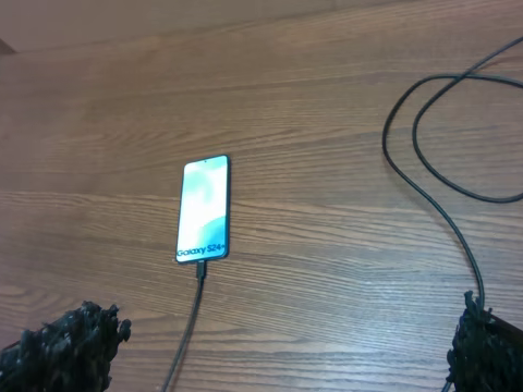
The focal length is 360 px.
In the pointing direction, the distance still to close between the jaws and the phone is 38.3 cm.
Taken left-right from the claw, the phone is located 12.0 cm to the left.
